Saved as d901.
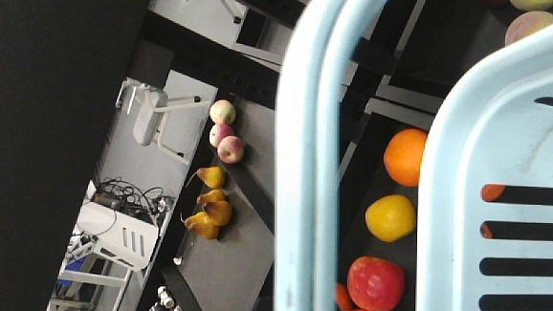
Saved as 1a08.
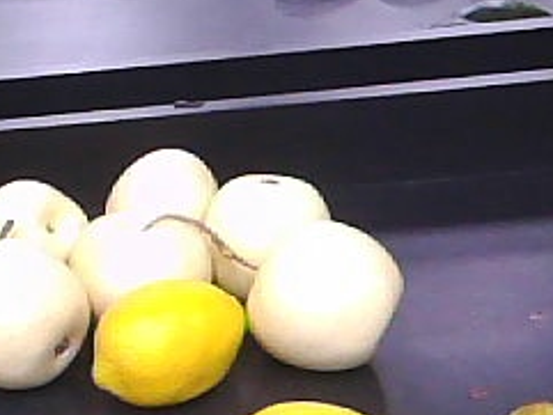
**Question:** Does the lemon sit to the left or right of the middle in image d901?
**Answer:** right

